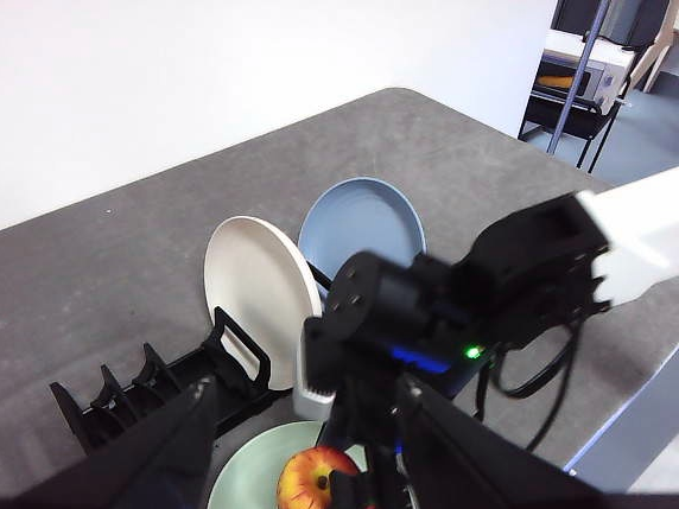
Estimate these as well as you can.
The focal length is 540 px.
Input: What's the lateral misalignment of the apple near (318,491) relative to the jaws?
Output: I need to move sideways to line up with the apple near (318,491), and the move is 0.8 cm right.
Input: From the fingertips, how far forward (along the gripper axis) is the apple near (318,491)?
Output: Ignoring sideways offset, the apple near (318,491) is ahead of the fingertips along the approach axis by 21.4 cm.
Input: In the wrist camera image, does the gripper need to move up or down to point straight at the apple near (318,491)?
Output: Seen from the hand camera, aiming at the apple near (318,491) calls for a shift down.
